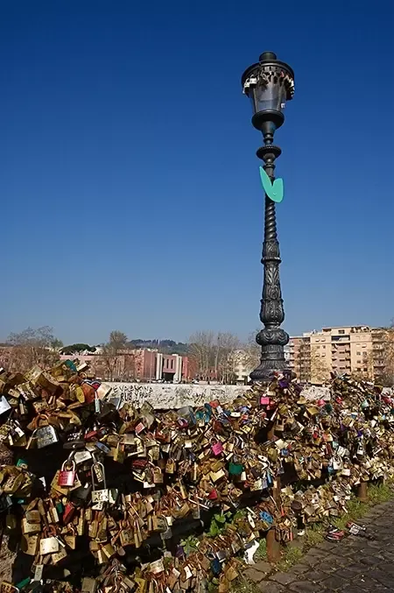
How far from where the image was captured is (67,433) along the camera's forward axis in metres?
2.64

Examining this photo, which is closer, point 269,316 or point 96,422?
point 96,422

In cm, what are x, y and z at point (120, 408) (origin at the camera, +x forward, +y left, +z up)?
(296, 49, -72)

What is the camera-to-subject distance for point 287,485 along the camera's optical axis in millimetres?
4855

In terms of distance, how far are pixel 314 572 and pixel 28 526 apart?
276 centimetres

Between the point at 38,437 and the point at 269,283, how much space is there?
4.64 meters

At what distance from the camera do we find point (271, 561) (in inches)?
164

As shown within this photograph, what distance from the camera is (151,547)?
3.27 m

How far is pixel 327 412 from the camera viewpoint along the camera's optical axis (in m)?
5.65

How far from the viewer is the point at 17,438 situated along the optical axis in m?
2.42

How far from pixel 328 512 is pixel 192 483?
2.50 metres

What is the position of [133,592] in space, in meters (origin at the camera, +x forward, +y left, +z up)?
(2.94, 0.41, -1.90)

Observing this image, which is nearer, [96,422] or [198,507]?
[96,422]

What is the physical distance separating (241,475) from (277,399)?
0.90 metres

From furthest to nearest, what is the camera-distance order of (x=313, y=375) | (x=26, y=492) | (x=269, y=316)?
(x=313, y=375), (x=269, y=316), (x=26, y=492)

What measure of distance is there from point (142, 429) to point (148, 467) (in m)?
0.26

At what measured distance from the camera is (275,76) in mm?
6676

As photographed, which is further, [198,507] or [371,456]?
[371,456]

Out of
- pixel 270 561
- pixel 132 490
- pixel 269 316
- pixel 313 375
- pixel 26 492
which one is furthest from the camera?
pixel 313 375

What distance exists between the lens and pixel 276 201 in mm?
6812

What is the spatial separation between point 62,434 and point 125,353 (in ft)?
217

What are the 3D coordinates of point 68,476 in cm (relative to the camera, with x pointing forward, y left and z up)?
(253, 71, -99)

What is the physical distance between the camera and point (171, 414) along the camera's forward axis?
141 inches
